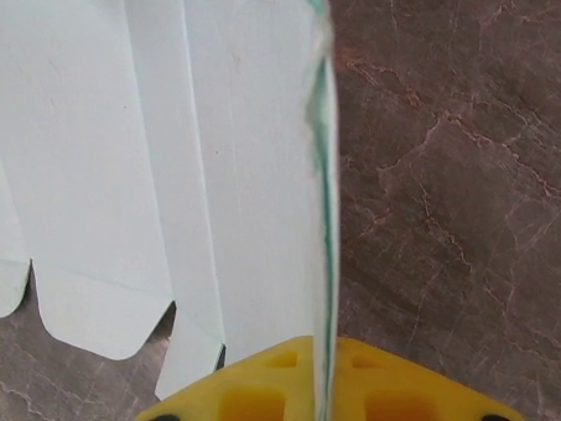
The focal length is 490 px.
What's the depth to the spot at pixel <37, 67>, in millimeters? Close to 222 millimeters.
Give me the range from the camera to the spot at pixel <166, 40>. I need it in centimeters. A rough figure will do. The camera is 18 centimeters from the spot at pixel <166, 40>.
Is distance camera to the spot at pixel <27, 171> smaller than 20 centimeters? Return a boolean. False
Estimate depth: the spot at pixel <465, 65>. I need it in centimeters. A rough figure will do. Roughly 23 centimeters from the viewpoint.
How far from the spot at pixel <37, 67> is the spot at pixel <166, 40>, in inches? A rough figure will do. That's roughly 3 inches.
